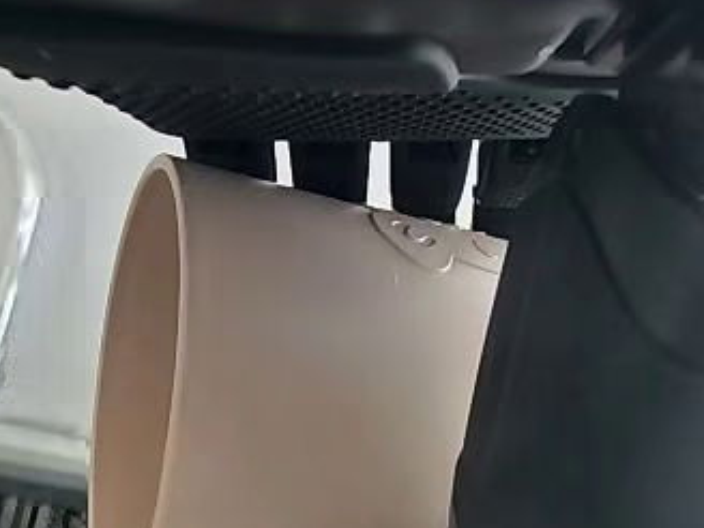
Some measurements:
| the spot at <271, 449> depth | 90 millimeters |
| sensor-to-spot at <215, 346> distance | 88 millimeters |
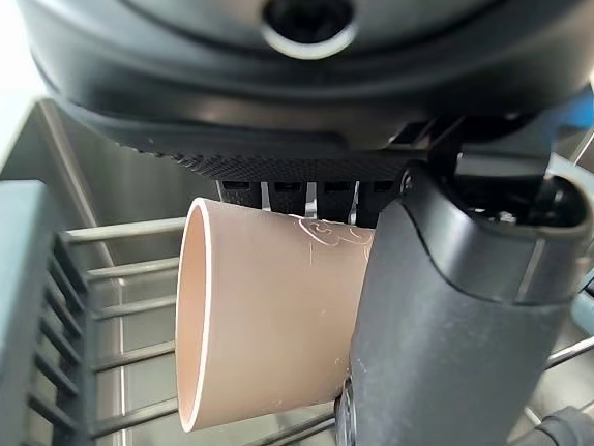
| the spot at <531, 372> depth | 60 millimeters |
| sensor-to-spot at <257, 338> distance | 89 millimeters |
